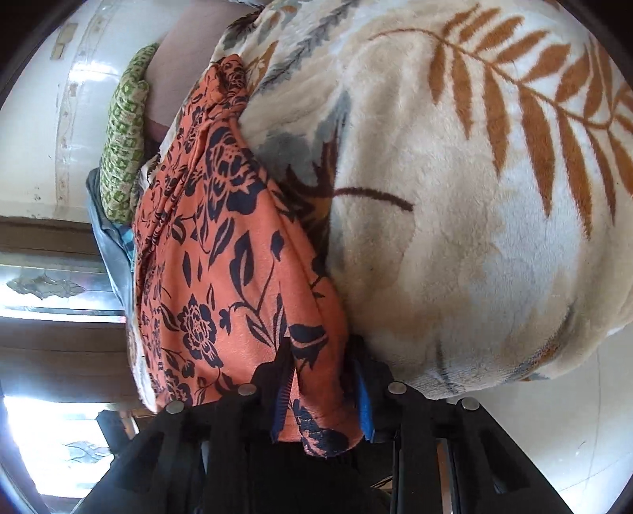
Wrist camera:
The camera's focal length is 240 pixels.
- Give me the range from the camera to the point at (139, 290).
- 40.6 cm
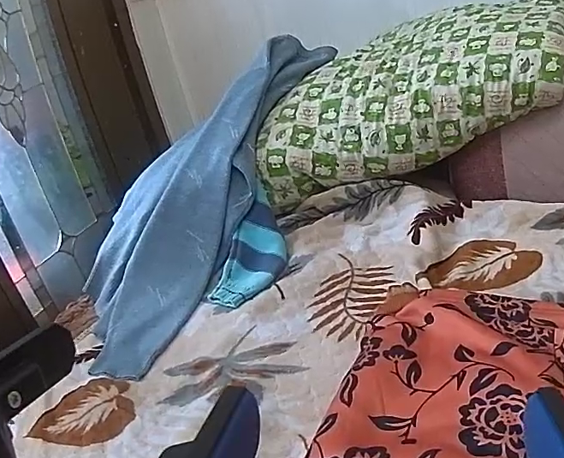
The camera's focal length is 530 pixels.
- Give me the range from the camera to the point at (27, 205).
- 110.3 cm
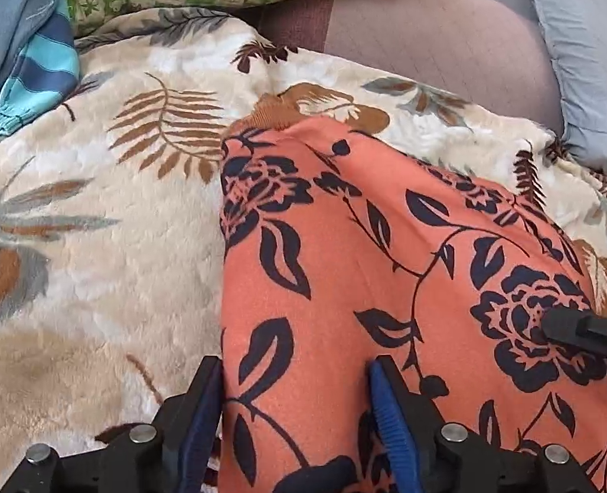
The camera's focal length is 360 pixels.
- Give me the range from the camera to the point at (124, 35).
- 37.0 cm
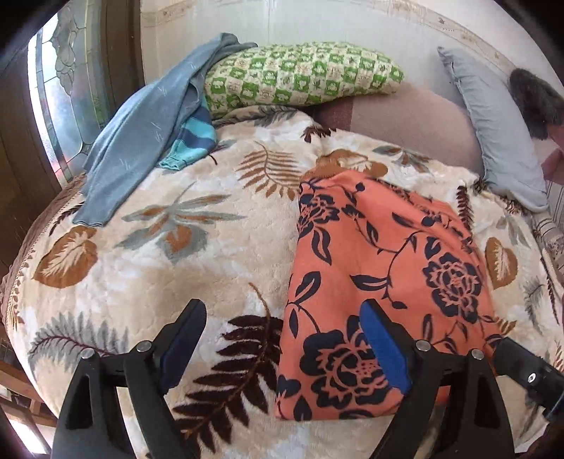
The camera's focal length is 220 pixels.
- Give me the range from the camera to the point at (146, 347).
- 6.5 cm
